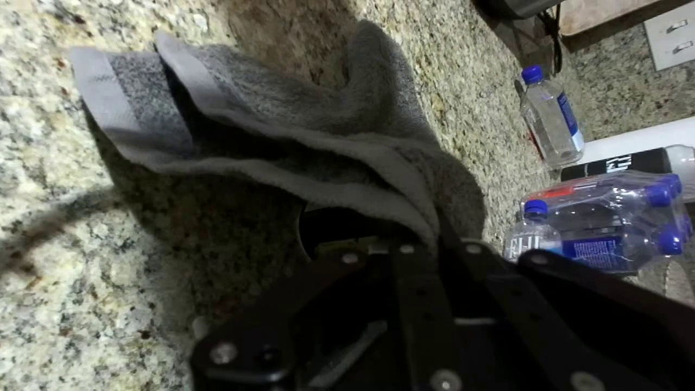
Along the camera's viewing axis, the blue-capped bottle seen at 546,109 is 26.3 inches out.
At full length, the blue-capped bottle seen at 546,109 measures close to 7.1 inches.
